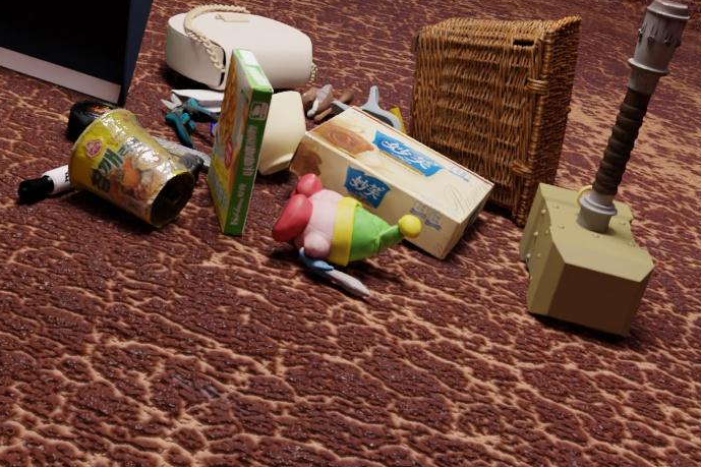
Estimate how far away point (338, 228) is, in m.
0.91
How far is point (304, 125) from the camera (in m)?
1.24
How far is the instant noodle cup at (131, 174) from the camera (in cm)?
98.3
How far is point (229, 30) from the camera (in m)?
1.37
